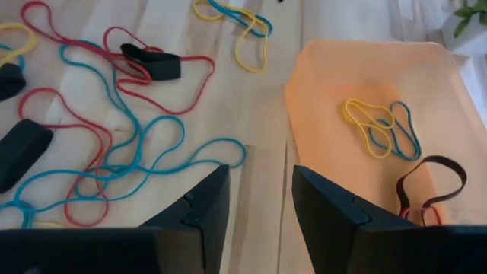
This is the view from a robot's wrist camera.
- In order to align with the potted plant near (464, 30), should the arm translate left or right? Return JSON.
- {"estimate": "right"}
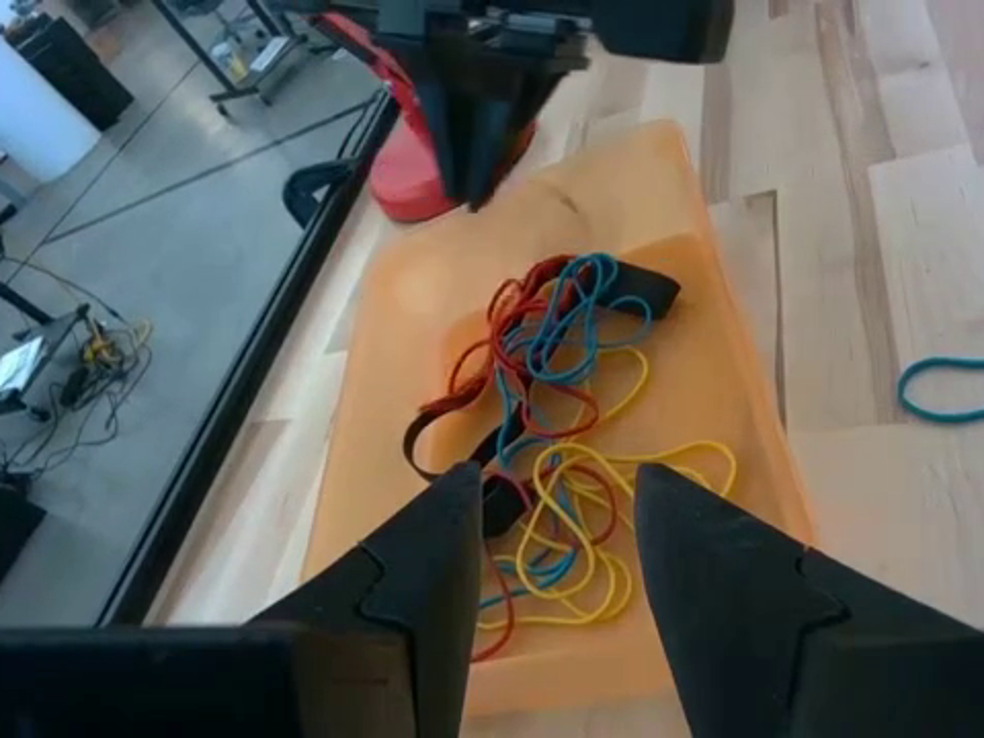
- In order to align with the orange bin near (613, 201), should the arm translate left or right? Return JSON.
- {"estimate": "right"}
